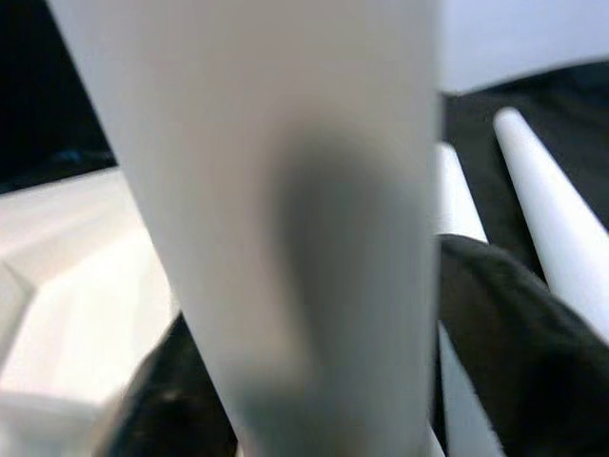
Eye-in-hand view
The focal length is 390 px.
What distance separates pixel 182,326 from the camera? In centimeters, please. 6.5 centimeters.
Tell me the distance between the camera and pixel 319,397. In centimeters, please. 5.9 centimeters.
Work out how far pixel 206,351 is from pixel 319,397. In centimeters, please. 1.9 centimeters.
